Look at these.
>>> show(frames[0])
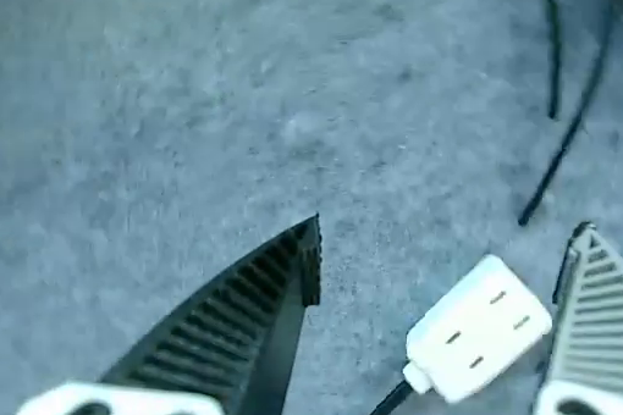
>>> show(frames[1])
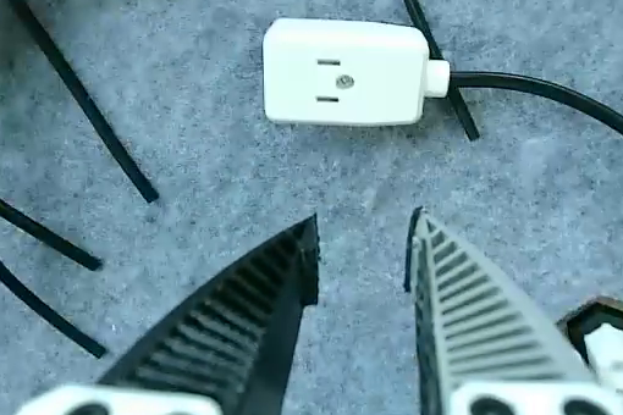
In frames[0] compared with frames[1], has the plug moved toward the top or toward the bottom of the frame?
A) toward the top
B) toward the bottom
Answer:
B
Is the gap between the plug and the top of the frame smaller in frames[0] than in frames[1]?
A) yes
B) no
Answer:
B
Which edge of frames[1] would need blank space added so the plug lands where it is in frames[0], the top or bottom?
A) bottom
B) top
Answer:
B
